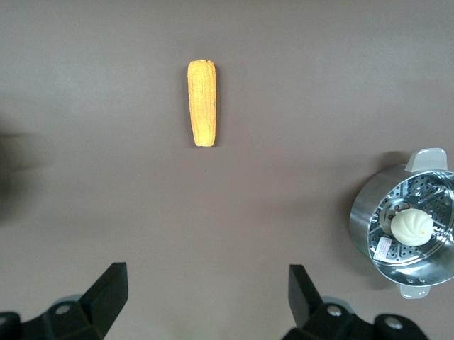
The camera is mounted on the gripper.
- camera range to the corn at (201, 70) (mm): 473
- lateral correction for the corn: left
- Vertical TCP aim correction toward the corn (wrist cam): up
